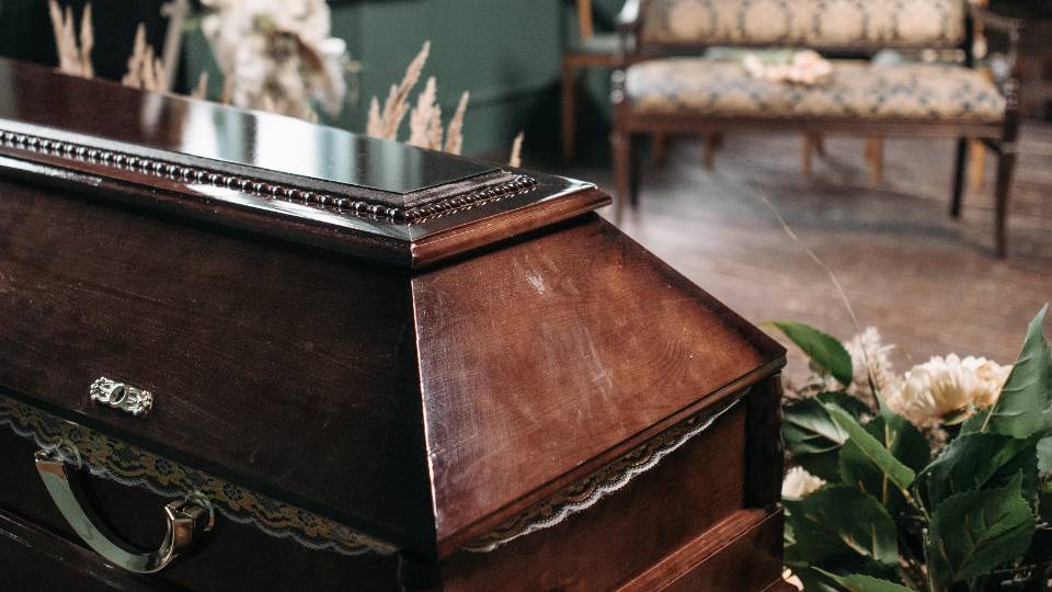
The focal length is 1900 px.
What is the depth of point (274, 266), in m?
1.649
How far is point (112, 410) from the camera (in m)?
1.660
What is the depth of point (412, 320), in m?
1.563
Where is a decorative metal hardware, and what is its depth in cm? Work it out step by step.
Location: (100, 538)
Endpoints: (36, 468), (192, 545)
Size in pixels = sqrt((192 - 36)**2 + (545 - 468)**2) = 174 px
Real size ~ 15.4 cm
Distance = focal length * real size / size in pixels = 1900 * 15.4 / 174 = 168.2 cm
